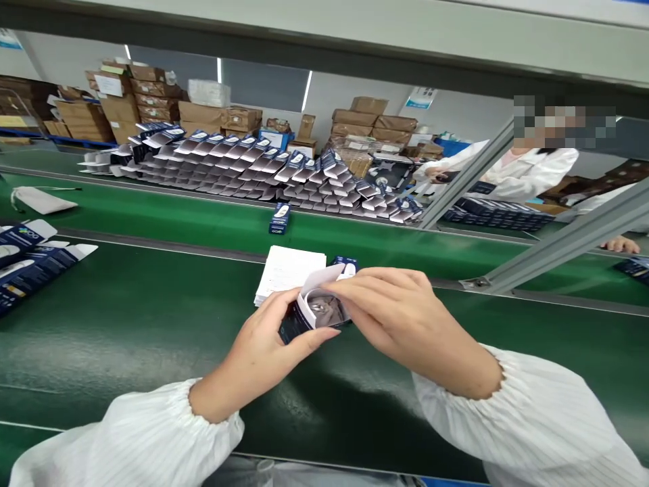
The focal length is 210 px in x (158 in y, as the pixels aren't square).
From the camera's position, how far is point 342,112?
2.68m

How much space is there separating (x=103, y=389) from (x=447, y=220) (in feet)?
3.92

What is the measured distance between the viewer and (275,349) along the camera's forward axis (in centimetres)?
18.1

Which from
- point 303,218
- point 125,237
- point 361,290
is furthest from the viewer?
point 303,218

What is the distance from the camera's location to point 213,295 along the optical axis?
351mm

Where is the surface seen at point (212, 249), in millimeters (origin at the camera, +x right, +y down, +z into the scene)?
(-259, 20, 452)

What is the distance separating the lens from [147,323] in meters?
0.28

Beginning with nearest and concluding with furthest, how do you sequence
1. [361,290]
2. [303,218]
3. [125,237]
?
[361,290] < [125,237] < [303,218]

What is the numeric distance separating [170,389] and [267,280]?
19.3 centimetres

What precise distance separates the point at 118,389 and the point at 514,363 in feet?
1.35

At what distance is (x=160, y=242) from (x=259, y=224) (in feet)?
0.89

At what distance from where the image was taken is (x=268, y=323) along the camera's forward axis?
0.19 meters

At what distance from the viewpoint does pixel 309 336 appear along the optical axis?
0.629 ft

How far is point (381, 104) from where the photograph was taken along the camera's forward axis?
320.1 cm

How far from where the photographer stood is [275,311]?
19.7 centimetres

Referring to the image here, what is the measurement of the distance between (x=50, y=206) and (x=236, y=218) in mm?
487

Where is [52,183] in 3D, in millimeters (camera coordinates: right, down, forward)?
(-913, -273, 554)

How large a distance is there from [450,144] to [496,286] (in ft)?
12.93

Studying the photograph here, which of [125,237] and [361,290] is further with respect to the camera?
[125,237]

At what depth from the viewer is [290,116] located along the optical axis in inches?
137.99

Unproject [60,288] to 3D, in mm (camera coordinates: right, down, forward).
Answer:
(-461, 106, 288)
